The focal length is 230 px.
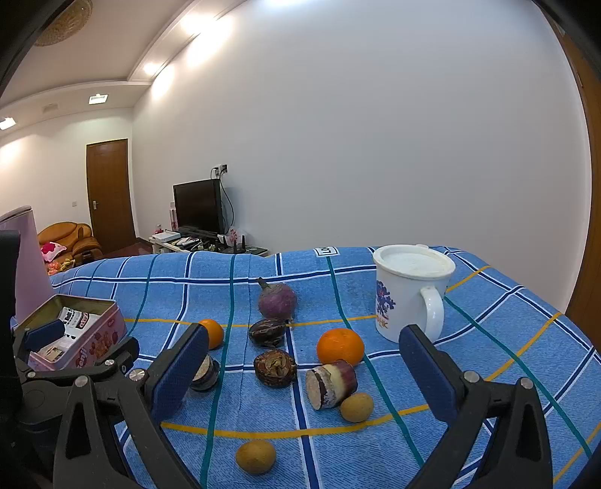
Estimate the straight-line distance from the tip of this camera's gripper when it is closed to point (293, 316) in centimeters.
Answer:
19.2

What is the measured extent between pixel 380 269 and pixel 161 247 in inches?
93.87

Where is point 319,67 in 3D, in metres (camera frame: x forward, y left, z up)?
(1.043, -0.095, 1.164)

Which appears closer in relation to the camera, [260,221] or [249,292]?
[249,292]

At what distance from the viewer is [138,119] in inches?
105.48

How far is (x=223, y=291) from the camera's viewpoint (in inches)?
13.23

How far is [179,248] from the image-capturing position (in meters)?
1.751

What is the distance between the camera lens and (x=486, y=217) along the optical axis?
836 millimetres

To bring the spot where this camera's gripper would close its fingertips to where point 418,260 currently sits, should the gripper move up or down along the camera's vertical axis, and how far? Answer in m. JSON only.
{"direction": "up", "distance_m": 0.035}

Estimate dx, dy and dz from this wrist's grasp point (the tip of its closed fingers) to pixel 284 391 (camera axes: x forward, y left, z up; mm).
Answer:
(62, 19, -87)

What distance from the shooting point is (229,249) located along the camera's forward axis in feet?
5.102

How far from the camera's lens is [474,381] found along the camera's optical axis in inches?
2.14

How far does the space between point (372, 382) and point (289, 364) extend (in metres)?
0.083

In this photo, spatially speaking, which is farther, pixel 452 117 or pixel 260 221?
pixel 260 221

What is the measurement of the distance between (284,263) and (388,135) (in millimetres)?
1007

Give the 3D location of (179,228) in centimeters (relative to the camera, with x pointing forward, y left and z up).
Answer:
(211.8, 127.9, 31.6)

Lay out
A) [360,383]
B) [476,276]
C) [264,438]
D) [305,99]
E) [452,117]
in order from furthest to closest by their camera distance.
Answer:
[305,99] > [452,117] > [476,276] > [360,383] > [264,438]

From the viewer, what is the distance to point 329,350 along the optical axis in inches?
8.37

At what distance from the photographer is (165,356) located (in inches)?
2.86

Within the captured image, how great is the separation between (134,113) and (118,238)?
2393 mm

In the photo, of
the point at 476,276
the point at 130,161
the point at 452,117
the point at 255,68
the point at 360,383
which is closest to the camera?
the point at 360,383

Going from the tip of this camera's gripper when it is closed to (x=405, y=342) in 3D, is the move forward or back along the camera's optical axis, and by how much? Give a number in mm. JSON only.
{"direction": "back", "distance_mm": 31}

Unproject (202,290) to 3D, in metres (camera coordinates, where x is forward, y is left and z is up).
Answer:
(0.334, 0.158, -0.049)

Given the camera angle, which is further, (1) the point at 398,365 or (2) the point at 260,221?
(2) the point at 260,221

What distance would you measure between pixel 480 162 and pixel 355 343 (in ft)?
3.591

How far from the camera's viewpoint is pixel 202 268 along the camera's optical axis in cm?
35.0

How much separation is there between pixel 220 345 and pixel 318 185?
1.205 metres
